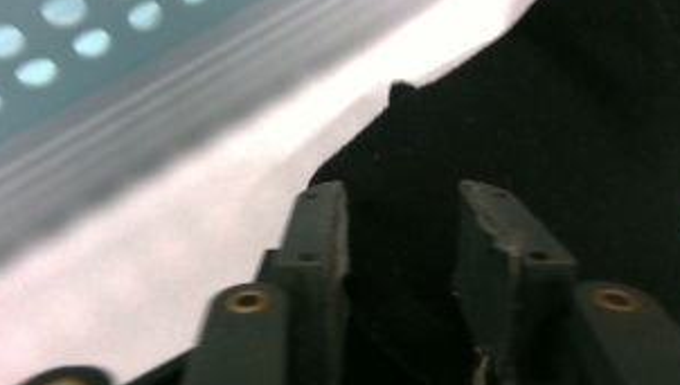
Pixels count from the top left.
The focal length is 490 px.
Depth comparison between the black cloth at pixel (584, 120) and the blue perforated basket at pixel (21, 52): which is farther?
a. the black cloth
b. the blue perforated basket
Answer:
a
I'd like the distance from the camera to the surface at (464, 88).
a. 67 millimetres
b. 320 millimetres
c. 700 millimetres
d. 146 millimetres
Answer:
d
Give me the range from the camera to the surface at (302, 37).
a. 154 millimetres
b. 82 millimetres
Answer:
a
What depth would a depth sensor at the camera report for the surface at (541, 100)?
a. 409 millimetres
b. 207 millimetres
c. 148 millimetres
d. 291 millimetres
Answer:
c
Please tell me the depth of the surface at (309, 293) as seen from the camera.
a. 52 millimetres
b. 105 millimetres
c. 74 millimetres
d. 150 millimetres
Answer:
c
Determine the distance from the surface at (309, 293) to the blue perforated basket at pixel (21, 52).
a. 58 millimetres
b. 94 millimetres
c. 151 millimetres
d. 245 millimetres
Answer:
b
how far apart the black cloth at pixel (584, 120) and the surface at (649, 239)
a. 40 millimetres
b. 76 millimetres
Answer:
a
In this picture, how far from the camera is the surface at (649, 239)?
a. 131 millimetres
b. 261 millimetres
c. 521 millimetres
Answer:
a
